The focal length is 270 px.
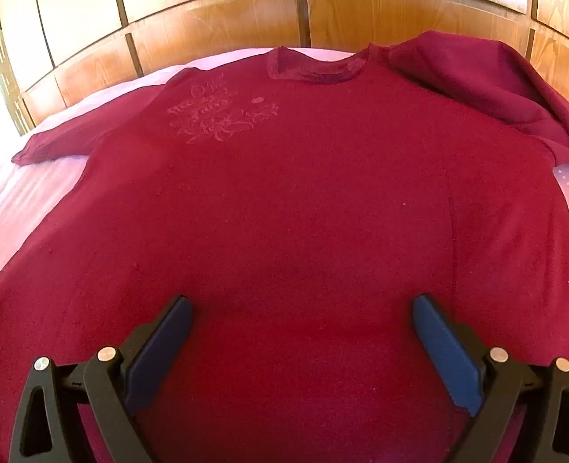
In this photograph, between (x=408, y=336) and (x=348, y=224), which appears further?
(x=348, y=224)

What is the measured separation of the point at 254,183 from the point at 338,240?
0.220 ft

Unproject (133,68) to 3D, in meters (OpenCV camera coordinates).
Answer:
(-0.386, -0.401, 0.513)

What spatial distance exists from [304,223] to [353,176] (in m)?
0.046

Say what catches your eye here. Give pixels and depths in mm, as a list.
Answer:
- dark red long-sleeved shirt (301, 202): 154 mm

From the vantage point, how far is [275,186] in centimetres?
16.5

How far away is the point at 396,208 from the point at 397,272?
40mm

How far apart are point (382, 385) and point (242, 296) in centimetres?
7.5

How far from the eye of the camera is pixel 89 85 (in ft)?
1.826

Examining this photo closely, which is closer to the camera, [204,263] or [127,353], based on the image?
[127,353]

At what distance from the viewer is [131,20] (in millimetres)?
411

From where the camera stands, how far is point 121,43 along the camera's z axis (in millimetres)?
457

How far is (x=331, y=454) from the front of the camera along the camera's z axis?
0.245 ft

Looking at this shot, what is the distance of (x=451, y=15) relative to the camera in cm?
28.9

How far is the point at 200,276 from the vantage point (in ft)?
0.440

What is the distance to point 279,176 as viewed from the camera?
16.9 cm

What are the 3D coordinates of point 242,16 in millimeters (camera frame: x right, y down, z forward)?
(-87, -411, 399)
